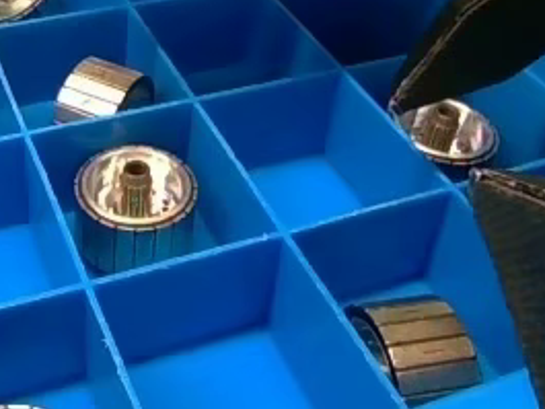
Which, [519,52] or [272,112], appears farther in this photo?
[272,112]

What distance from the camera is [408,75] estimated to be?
22.2 cm

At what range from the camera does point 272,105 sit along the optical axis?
0.280 meters

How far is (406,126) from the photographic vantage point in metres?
0.282

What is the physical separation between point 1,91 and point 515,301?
207 mm

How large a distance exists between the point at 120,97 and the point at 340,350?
0.113 metres

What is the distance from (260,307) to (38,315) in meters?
0.068

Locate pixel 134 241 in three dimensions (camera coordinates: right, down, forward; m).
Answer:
(-0.042, 0.011, 0.244)

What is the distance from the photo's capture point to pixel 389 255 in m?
0.256

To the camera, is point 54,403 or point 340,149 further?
point 340,149

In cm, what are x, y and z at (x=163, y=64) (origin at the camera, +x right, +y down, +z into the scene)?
(-3.8, -4.9, 28.0)

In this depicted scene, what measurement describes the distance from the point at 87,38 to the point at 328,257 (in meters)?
0.124

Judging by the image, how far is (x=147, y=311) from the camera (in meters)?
0.222

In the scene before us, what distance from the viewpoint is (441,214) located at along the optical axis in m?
0.255

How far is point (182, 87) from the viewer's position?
0.271 m

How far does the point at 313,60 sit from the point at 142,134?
71 millimetres

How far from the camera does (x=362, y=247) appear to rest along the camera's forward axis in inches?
9.76

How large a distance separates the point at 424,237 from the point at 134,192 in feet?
0.291

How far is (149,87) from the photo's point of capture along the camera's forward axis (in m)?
0.282

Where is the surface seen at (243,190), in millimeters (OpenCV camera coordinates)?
(-9, -4, 245)

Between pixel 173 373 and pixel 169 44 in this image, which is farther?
pixel 169 44
